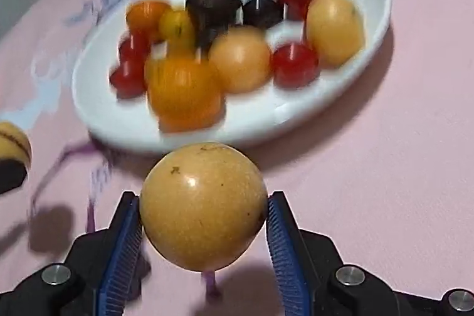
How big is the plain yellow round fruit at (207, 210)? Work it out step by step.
Real span ≈ 3.7 cm
Edges: (151, 169), (251, 243)
Apparent span = √((251 - 151)² + (243 - 169)²) = 124 px
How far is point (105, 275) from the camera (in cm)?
7.7
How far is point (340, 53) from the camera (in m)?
0.226
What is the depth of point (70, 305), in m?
0.068
